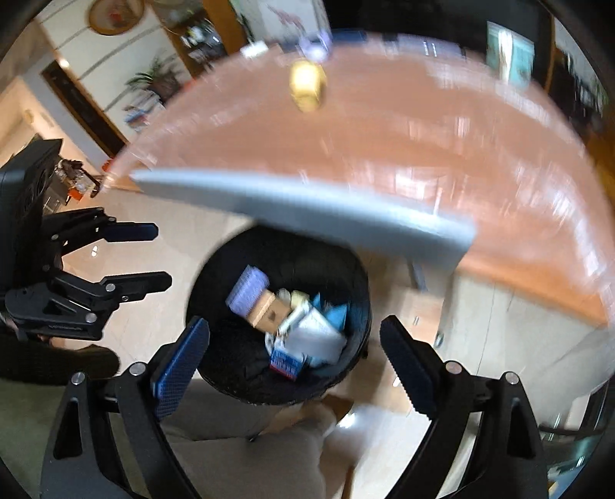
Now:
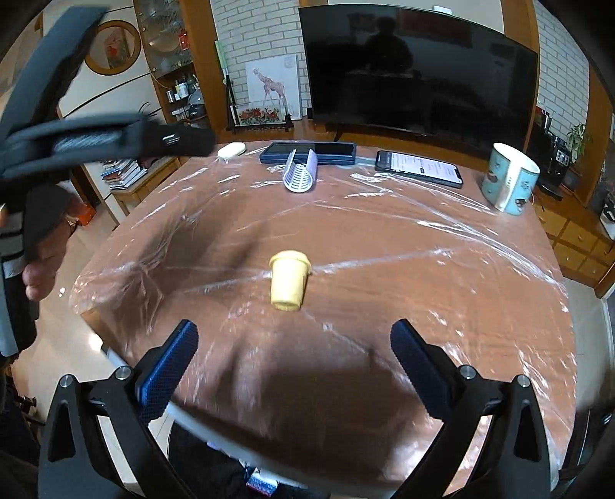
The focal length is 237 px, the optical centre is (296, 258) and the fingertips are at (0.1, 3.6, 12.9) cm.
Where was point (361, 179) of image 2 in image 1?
[371, 51]
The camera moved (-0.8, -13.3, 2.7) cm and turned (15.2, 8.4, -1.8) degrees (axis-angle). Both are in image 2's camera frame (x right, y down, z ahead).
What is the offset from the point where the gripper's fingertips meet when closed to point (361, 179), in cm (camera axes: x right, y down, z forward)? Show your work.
Match in image 1: (371, 51)
Lens distortion: too large to triangulate
Depth by eye ≈ 31.4 cm
Right of the camera ≈ 9.2 cm
Down from the camera ≈ -11.3 cm
From the fingertips = (right, down, depth) - fingertips = (9.2, -11.3, 31.4) - (0.1, 3.6, 12.9) = (9.1, -14.9, 18.5) cm
Would the fingertips close on that exact spot? no
